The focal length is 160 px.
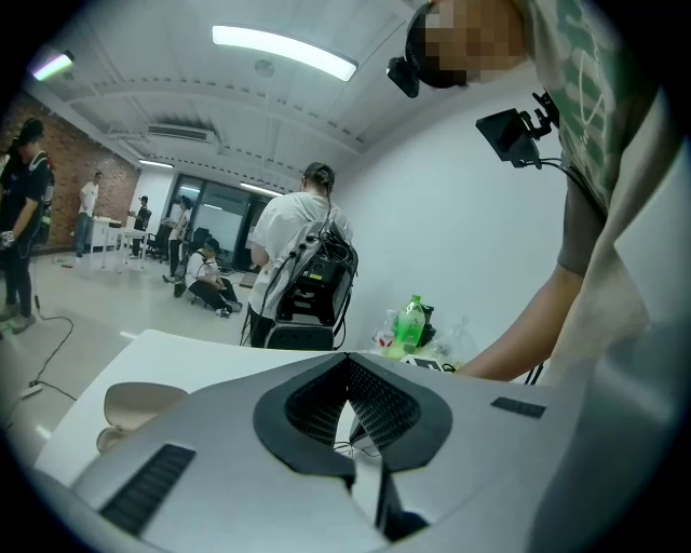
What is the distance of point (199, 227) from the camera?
3.115m

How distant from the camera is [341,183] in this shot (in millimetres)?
2481

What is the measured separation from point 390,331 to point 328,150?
9.413 feet

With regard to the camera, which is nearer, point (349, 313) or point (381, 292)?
point (381, 292)

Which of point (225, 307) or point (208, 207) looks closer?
point (225, 307)

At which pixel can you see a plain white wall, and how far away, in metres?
(454,205), 0.836 metres

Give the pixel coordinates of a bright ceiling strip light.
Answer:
(283,53)

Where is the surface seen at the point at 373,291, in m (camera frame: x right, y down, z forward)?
(0.224, 0.130, 1.334)

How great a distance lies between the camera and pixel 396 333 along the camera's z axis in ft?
1.704

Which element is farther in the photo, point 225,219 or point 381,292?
point 225,219

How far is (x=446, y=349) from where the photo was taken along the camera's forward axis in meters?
0.461

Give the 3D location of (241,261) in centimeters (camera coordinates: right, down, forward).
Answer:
(-252.1, -32.4, 356.7)

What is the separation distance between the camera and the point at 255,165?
9.133ft

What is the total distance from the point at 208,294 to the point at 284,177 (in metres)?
2.796

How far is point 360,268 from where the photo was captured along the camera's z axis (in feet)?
5.105

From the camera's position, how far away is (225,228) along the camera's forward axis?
3.468 m

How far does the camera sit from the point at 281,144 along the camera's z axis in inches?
89.12

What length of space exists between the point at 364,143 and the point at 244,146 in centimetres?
230.5

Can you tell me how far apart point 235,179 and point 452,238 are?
15.541 ft
